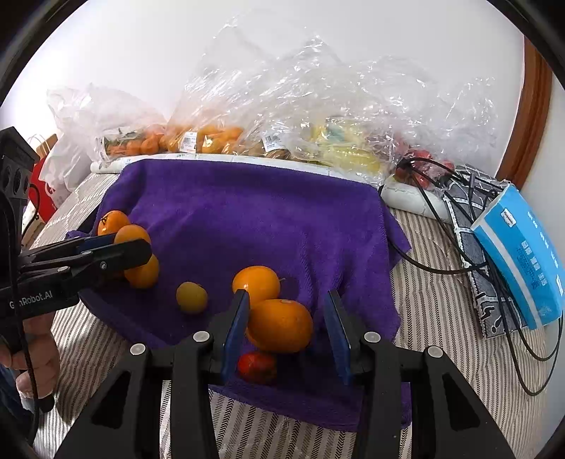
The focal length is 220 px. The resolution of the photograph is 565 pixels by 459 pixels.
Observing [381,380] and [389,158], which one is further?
[389,158]

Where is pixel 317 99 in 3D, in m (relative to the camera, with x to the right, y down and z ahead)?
(0.043, -0.199, 0.257)

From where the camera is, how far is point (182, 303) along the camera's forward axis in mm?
145

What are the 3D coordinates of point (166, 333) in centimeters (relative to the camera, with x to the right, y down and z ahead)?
(-9.5, 7.2, 14.1)

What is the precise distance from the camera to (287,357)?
13.3 centimetres

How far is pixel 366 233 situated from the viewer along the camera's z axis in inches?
7.12

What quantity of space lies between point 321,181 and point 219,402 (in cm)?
22.2

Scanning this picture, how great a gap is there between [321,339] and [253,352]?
48 millimetres

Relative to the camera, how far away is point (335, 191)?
220mm

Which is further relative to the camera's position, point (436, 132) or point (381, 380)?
point (436, 132)

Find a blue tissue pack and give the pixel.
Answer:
[519, 254]

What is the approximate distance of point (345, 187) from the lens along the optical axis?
8.51 inches

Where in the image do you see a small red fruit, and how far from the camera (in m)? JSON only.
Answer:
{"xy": [256, 367], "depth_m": 0.110}

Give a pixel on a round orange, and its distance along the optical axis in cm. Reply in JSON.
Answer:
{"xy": [280, 327], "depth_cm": 11.5}

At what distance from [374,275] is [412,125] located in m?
0.216

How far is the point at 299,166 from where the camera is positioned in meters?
0.242

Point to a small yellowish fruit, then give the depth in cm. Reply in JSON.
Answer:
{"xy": [192, 297], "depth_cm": 14.5}

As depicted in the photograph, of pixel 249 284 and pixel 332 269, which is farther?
pixel 332 269

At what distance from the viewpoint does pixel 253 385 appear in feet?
0.315

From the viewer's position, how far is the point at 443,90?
204 mm

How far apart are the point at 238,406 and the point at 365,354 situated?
10.4 centimetres
